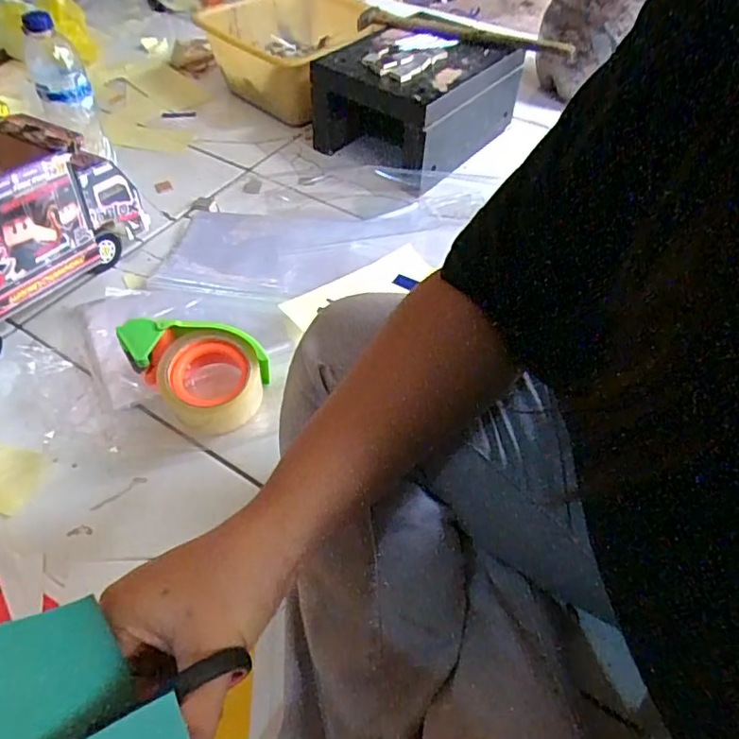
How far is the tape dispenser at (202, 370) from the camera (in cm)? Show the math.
Edge pixels: (127, 360), (269, 360)
True span ≈ 14.2 cm
Span in pixels = 269 − 127 = 142 px
Focal length ≈ 570 px
Depth = focal length × true span ÷ span in pixels = 570 × 14.2 ÷ 142 = 57.0 cm
